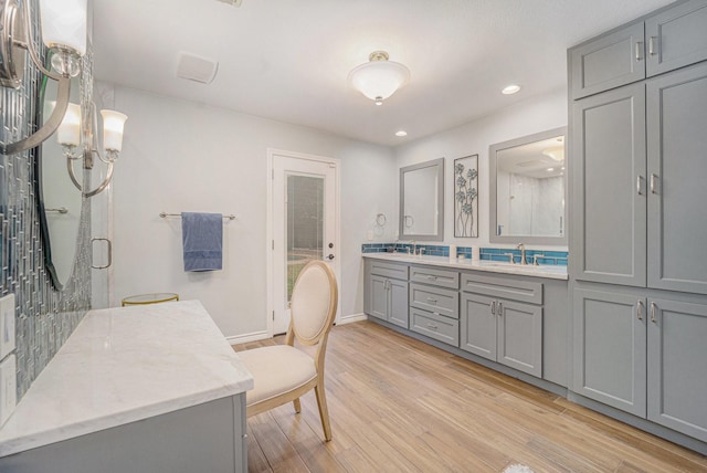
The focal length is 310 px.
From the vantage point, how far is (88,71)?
1.66 meters

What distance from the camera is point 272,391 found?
4.72 ft

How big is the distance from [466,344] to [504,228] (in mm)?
1222

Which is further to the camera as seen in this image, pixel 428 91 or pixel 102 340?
pixel 428 91

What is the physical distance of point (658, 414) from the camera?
179 cm

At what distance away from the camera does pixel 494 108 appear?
317 cm

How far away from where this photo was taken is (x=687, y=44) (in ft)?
5.55

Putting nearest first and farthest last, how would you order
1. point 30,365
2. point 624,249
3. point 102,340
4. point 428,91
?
point 30,365, point 102,340, point 624,249, point 428,91

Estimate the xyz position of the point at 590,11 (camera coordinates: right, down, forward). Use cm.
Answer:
(138, -130, 182)

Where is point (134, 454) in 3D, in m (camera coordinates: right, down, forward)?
(-0.47, 0.47, 0.67)

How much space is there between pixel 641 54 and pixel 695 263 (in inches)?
48.6

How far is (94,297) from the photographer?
2.18 m

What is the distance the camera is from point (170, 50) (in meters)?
2.18

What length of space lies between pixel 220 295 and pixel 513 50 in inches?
128

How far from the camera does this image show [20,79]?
708mm

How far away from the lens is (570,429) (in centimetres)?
190

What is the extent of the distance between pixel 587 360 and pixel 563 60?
2134mm

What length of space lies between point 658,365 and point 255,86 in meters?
3.41

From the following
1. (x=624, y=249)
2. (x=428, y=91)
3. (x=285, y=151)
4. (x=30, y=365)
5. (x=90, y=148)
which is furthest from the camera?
(x=285, y=151)

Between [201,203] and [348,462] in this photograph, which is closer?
[348,462]

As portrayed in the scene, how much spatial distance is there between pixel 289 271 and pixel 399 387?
1.80 m

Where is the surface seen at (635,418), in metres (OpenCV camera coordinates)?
(1.72, 1.11, 1.91)
